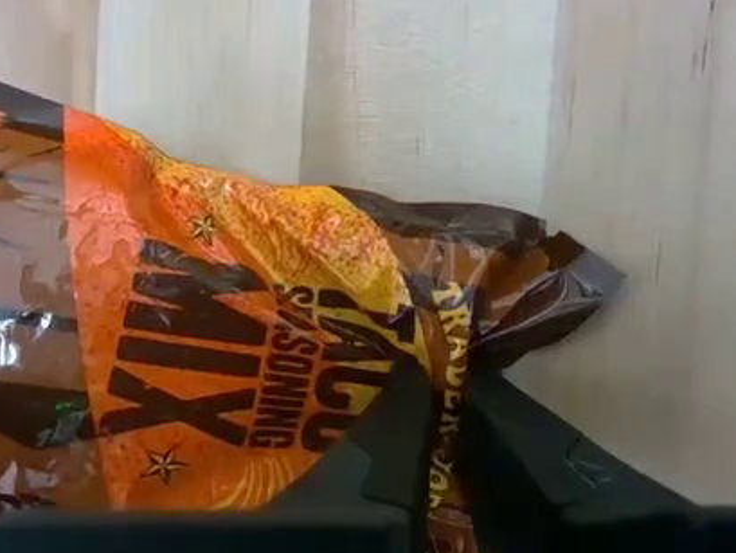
**Question:** Give me the depth of the shiny orange seasoning-mix packet at 188,344. (in m) Roughly is fine.
**Answer:** Approx. 0.10 m.

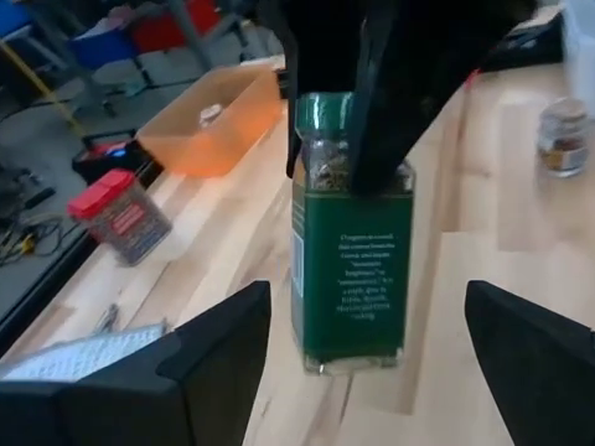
**Question:** Give me the depth of pixel 50,369. (in m) Roughly is fine.
**Answer:** Approx. 0.35 m.

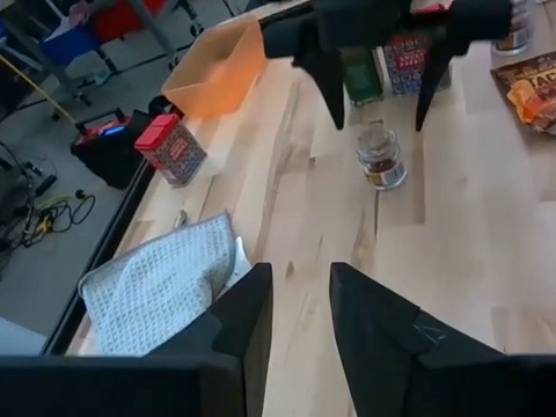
**Question:** Give me the depth of the green-capped jar at 363,74. (in m) Roughly is fine.
**Answer:** Approx. 0.45 m.

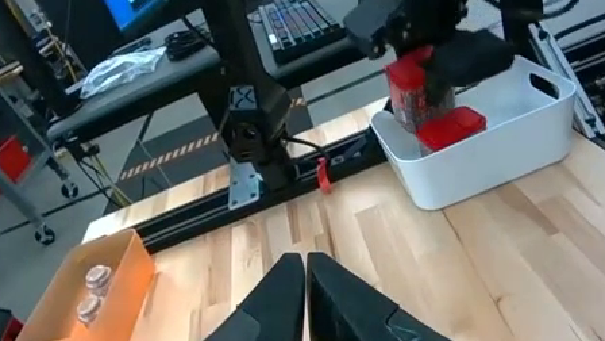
**Question:** Give me the depth of pixel 178,252. (in m) Roughly is fine.
**Answer:** Approx. 0.65 m.

